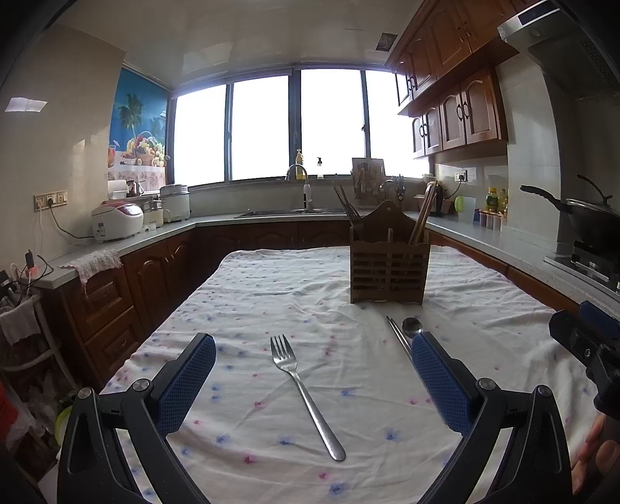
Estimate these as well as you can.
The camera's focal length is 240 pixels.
Operator: Length of the straight line joining the spot at pixel [282, 154] and the steel fork at [302, 388]?
Robot: 7.1 feet
Operator: Length of the straight line joining the spot at pixel [284, 165] and the floral tablecloth at [271, 302]?
Robot: 6.3 feet
Operator: Where along the depth axis is the spot at pixel [282, 154], counting from the camera?
Robot: 6.7 feet
Operator: How far is the floral tablecloth at [271, 302] beyond the chopsticks at [398, 333] as seen from the camera?
Robot: 0.4 feet
Operator: Between the chopsticks at [398, 333] and the spot at pixel [272, 123], what's the distance?
Robot: 7.3 feet
Operator: At what distance from the camera does the steel fork at [302, 388] appear?
Robot: 0.8 feet
